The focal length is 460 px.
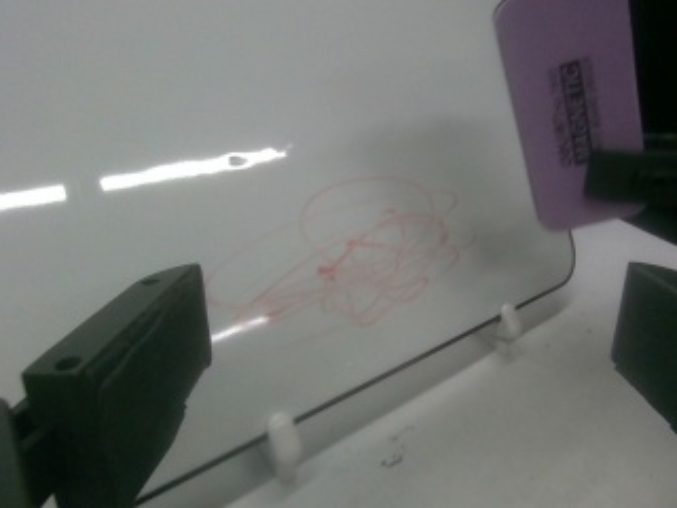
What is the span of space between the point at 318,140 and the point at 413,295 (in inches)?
4.01

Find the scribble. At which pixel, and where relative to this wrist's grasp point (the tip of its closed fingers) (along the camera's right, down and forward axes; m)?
[373,248], offset (0.003, -0.010, 0.143)

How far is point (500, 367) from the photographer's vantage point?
0.298 metres

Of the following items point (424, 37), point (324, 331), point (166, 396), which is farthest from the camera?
point (424, 37)

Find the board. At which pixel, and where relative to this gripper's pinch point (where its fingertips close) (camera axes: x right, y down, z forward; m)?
[127,96], offset (-0.106, -0.075, 0.089)

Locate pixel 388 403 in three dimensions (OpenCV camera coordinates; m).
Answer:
(0.029, 0.086, 0.265)

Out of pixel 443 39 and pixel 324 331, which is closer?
pixel 324 331

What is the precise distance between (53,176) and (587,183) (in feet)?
0.736

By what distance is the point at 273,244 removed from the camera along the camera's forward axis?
0.740 ft

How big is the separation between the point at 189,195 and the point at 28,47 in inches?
3.17

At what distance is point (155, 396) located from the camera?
7.3 centimetres

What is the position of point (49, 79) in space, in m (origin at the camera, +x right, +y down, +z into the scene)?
(-0.114, -0.069, 0.187)

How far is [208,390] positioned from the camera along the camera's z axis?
20.0cm

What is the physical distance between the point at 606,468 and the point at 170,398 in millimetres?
258

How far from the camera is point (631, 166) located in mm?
191

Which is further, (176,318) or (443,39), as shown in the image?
(443,39)

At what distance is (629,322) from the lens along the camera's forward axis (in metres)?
0.087

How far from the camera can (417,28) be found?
0.979ft

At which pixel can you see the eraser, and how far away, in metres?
(570, 104), 0.198 metres

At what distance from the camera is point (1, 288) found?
0.558 ft
